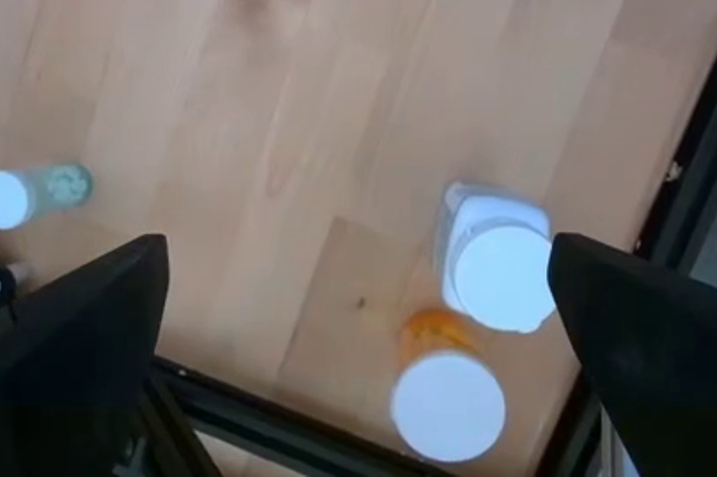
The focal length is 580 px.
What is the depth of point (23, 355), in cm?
6.3
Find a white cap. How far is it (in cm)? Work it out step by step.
Position in the image: (448, 398)
Edges: (409, 367), (488, 446)
Apparent span = √((488 - 409)² + (446 - 367)²) = 112 px
Physical span ≈ 4.5 cm
Distance = focal length · physical span / apparent span = 580 · 4.5 / 112 = 23.3 cm
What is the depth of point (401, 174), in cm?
29.3
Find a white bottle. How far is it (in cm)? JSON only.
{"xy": [496, 238], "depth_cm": 20.7}
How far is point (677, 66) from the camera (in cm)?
27.2
